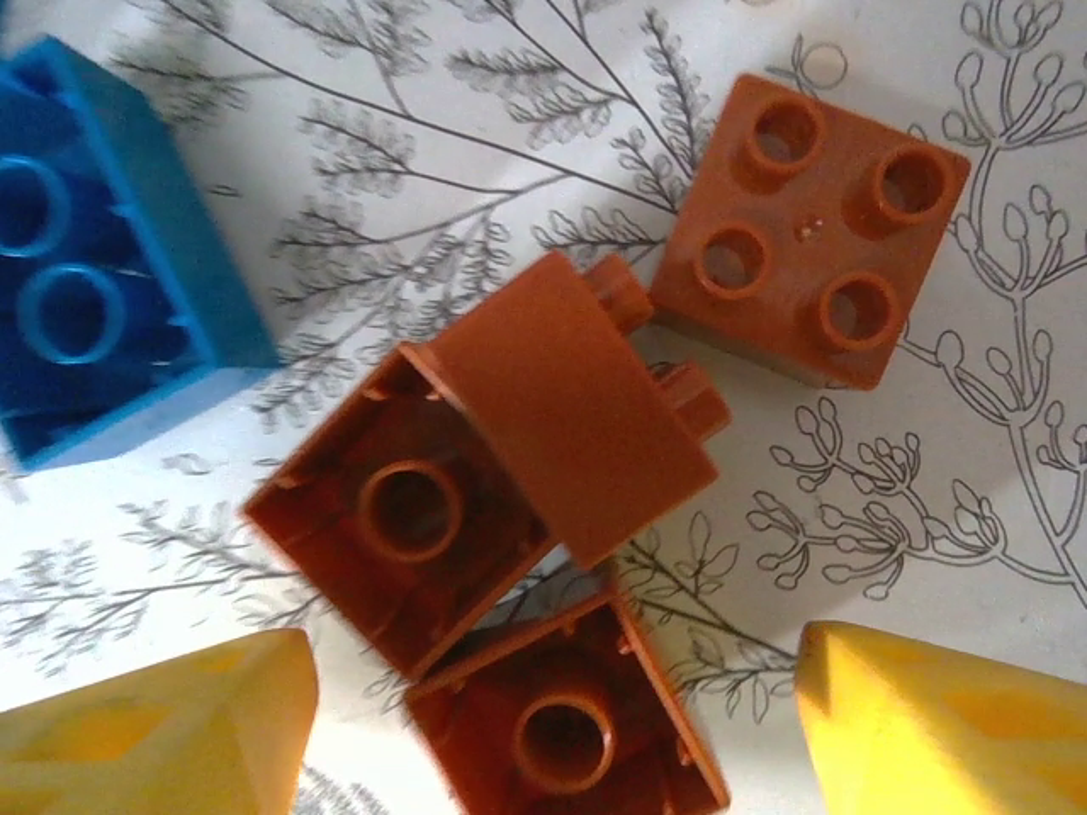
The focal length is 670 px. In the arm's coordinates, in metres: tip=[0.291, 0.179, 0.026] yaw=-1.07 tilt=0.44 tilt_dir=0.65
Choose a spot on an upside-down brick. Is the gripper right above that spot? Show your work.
Upside-down brick: pixel (569, 722)
Going straight down, the gripper lands at: (556, 659)
Offset right in the picture ≈ 0.002 m
Offset up in the picture ≈ -0.008 m
Picture right, in the arm's axes = (cos(yaw), sin(yaw)) = (cos(-1.07), sin(-1.07)) = (0.480, -0.877)
Picture up, in the arm's axes = (-sin(yaw), cos(yaw)) = (0.877, 0.480)
Move = offset right * picture right + offset up * picture up = 0.002 * (0.480, -0.877) + (-0.008) * (0.877, 0.480) = (-0.006, -0.006) m
Goal = tip + move = (0.291, 0.179) + (-0.006, -0.006) = (0.285, 0.173) m
Distance to move = sqrt((-0.006)^2 + (-0.006)^2) = 0.008 m
Lined up (within 0.02 m)? 0.008 < 0.02, so yes
